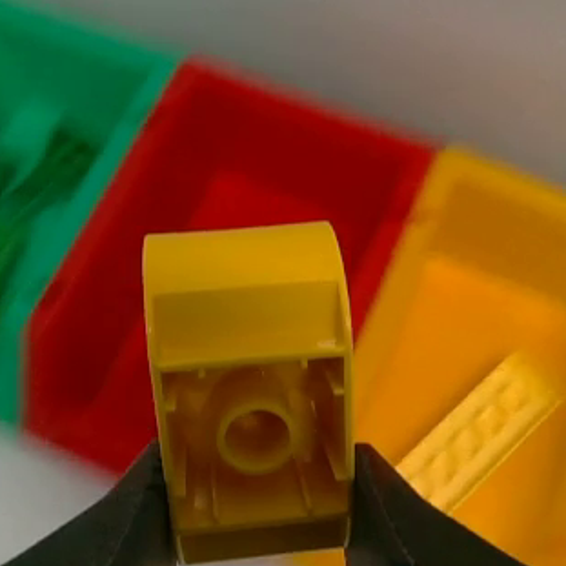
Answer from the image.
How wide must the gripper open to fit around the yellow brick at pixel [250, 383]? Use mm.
31 millimetres
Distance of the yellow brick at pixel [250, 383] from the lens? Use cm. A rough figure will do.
12 centimetres
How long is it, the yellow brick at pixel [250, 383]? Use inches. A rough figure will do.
2 inches
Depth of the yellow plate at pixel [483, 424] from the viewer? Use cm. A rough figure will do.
33 centimetres
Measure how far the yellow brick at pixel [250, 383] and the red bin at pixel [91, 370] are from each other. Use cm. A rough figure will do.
23 centimetres
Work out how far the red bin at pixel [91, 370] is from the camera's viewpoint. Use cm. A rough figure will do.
33 centimetres
